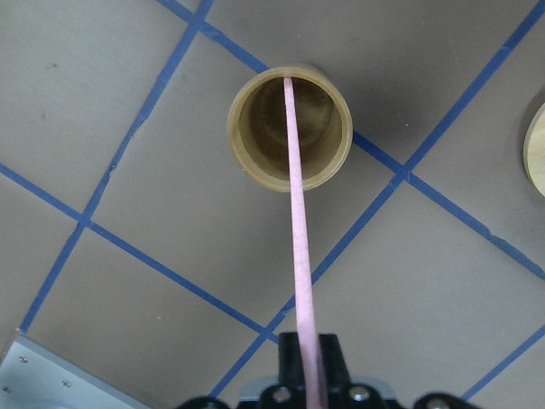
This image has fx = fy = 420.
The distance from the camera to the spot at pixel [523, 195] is 40.3 centimeters.
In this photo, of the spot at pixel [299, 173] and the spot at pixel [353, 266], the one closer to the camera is the spot at pixel [299, 173].
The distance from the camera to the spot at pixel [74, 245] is 47.1 centimeters.
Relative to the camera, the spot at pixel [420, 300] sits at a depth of 45.3 centimeters.
